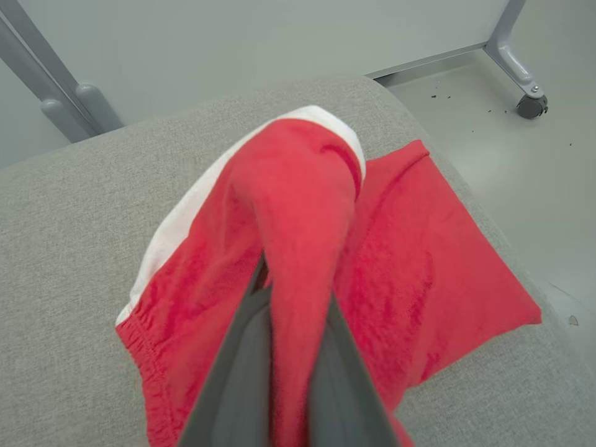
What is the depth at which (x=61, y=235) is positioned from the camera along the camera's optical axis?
0.241 meters

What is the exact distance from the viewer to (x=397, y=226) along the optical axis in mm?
232

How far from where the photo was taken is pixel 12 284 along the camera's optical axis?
8.66 inches

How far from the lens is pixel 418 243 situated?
227 millimetres

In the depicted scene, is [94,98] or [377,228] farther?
[94,98]

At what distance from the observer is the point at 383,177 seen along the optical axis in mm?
242

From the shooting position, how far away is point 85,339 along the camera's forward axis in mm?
204

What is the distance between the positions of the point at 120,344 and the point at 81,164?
0.613ft

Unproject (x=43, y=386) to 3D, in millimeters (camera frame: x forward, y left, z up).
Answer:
(190, 173, -111)

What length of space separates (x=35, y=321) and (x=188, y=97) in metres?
0.522

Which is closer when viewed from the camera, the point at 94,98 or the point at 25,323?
the point at 25,323

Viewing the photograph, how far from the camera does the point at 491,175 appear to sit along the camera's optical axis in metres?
0.660

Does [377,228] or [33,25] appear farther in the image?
[33,25]

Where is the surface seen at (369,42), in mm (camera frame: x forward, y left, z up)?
(664, -153, 392)

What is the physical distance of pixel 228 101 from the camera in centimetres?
32.7

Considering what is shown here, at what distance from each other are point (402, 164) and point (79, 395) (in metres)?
0.286

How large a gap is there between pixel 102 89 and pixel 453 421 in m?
0.674
